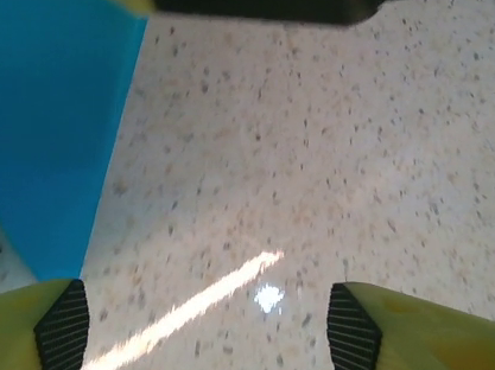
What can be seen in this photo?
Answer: A speckled surface with bright patches of light, a flat blue object, a dark object at the top edge, and two yellow-green gripper fingers with ridged black pads.
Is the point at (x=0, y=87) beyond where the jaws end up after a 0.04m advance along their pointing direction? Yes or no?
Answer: Yes
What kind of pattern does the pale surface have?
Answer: Scattered dark speckles
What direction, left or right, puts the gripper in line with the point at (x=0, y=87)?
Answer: Left
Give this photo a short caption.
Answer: Gripper over a sunlit countertop
